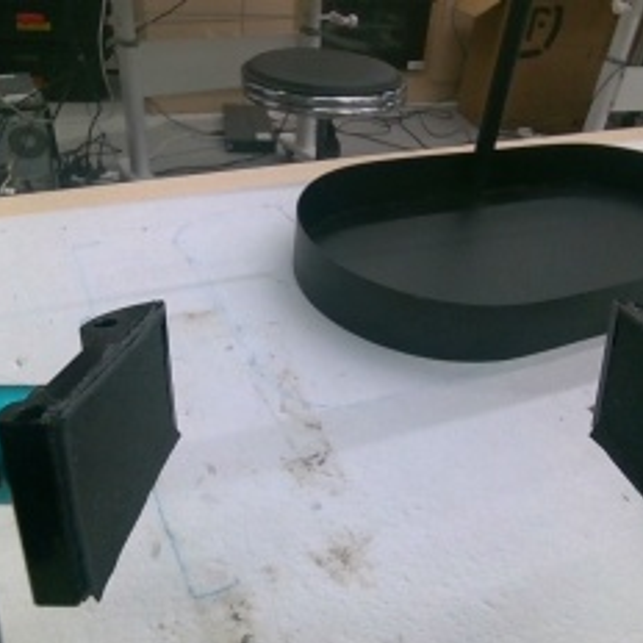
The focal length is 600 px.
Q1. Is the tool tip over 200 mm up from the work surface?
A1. No.

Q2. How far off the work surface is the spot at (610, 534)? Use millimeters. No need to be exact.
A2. 0

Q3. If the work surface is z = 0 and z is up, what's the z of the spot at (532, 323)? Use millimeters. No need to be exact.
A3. 19

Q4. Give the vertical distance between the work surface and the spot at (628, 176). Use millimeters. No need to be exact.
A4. 15

